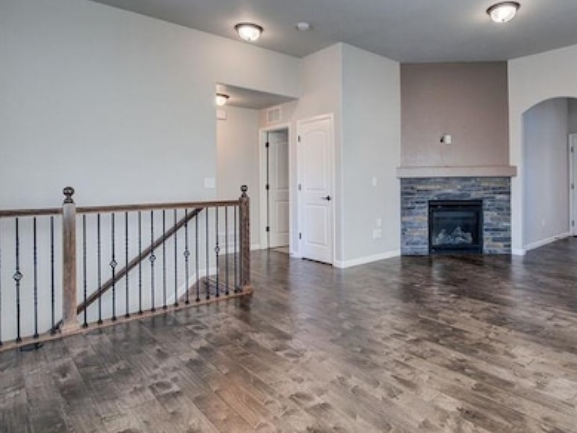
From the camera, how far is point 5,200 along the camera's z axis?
383 cm

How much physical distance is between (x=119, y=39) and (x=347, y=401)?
13.8 feet

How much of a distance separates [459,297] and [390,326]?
1099 millimetres

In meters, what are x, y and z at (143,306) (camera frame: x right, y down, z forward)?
(-1.56, 0.97, 4.72)

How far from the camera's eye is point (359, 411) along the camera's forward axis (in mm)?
2090

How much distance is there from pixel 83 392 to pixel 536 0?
504 cm

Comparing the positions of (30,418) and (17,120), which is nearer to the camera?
(30,418)

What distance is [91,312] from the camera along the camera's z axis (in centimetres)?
443

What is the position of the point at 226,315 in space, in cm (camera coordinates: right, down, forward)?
(-52, 87, 373)

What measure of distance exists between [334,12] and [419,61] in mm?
2361

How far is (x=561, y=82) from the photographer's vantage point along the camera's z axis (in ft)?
16.0

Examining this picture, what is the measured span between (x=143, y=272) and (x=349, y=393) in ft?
10.3

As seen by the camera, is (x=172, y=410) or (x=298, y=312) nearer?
(x=172, y=410)

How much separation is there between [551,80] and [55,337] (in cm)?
653

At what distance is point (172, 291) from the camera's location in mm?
4928

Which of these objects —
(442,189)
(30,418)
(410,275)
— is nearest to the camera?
(30,418)

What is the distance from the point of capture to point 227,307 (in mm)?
3941

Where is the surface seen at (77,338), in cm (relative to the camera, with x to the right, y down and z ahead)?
(-159, 92, 339)

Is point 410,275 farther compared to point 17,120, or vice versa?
point 410,275

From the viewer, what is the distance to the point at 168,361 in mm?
2878

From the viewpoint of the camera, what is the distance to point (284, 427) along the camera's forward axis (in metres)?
2.02

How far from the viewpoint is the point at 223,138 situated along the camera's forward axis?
21.8ft

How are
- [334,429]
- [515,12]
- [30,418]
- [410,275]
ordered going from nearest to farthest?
[334,429] < [30,418] < [515,12] < [410,275]
